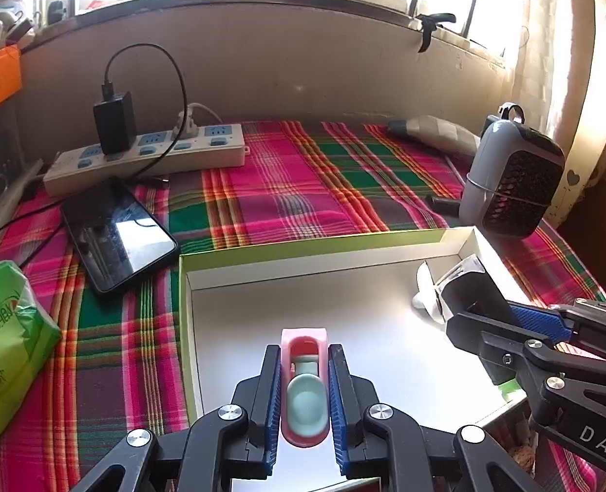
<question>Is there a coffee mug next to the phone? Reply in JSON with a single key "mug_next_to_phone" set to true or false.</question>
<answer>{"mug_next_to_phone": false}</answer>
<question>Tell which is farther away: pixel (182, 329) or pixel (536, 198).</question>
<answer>pixel (536, 198)</answer>
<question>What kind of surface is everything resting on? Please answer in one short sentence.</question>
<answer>Things are resting on a surface covered with a colorful plaid cloth.</answer>
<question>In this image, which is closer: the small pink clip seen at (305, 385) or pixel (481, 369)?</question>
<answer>the small pink clip seen at (305, 385)</answer>
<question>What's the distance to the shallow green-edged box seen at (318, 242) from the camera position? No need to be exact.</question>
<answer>20cm</answer>
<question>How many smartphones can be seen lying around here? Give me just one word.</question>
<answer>One</answer>
